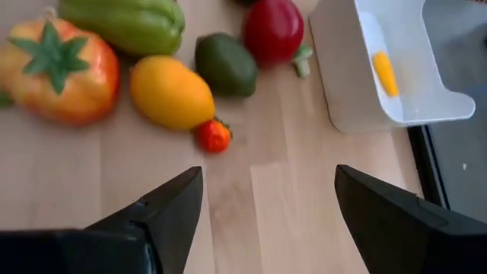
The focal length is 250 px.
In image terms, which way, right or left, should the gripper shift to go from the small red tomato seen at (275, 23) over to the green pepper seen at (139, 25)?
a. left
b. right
a
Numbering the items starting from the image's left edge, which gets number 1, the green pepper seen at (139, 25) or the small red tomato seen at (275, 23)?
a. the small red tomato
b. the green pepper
b
